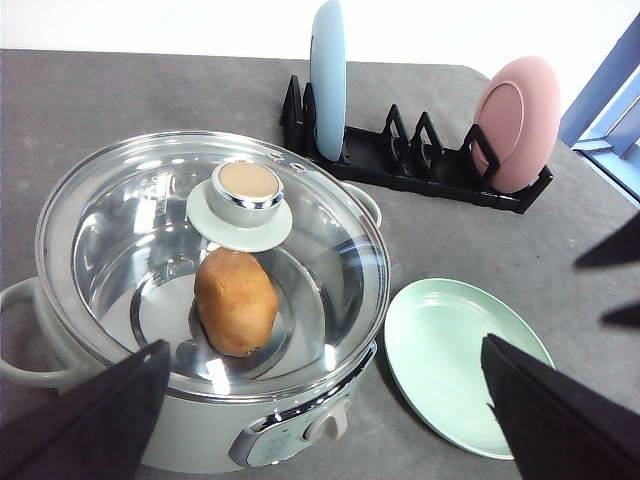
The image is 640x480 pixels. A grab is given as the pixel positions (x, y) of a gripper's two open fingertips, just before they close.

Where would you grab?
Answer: [[382, 409], [414, 359]]

